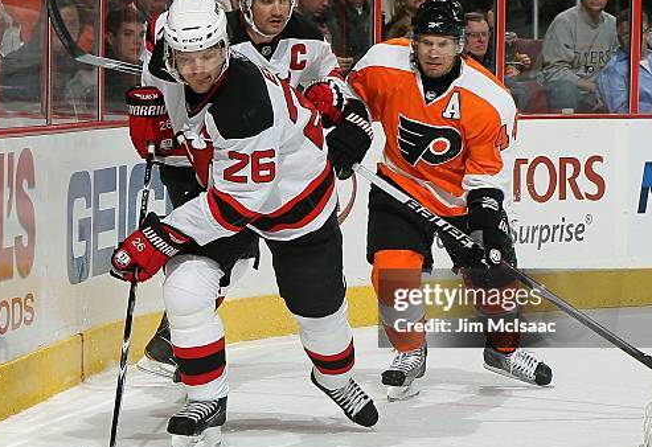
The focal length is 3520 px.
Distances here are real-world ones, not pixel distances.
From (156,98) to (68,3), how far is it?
1606mm

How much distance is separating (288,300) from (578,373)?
2.46 metres

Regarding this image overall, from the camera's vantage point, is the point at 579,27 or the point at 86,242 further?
the point at 579,27

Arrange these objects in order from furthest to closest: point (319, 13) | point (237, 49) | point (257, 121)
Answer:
point (319, 13)
point (237, 49)
point (257, 121)

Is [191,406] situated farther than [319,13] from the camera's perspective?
No

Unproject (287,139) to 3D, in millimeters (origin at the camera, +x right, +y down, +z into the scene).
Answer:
(-87, -190, 7972)

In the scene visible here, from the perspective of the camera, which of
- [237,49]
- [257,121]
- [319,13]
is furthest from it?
[319,13]

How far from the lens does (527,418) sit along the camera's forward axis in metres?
9.22

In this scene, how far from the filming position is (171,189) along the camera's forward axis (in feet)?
30.9

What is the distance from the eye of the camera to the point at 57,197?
9.69 m

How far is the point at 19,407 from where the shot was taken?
9.01 meters

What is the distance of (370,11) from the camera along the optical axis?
12.9 meters

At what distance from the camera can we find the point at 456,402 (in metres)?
9.65

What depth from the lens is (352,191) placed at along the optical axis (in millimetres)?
12508

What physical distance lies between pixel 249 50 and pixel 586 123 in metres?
4.01

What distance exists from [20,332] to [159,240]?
153 centimetres

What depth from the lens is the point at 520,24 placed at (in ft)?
43.9

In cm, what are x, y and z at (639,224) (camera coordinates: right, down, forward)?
(118, 0, 1325)

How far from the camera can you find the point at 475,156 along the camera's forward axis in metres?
9.60

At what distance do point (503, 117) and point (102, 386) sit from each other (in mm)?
1357

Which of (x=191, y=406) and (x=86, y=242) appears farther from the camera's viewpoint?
(x=86, y=242)

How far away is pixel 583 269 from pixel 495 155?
11.9 ft

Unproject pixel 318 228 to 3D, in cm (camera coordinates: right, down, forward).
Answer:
(-2, 1, 827)
